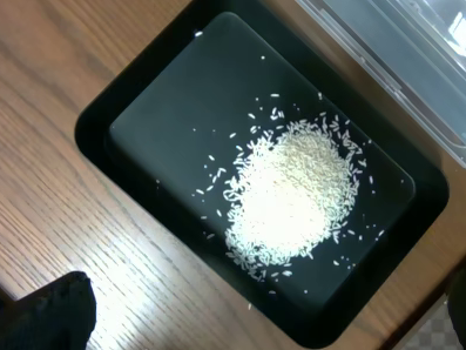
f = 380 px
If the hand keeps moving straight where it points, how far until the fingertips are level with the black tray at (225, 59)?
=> The gripper's remaining advance to be level with the black tray is 28.1 cm.
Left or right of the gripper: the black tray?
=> The black tray lies to the gripper's left.
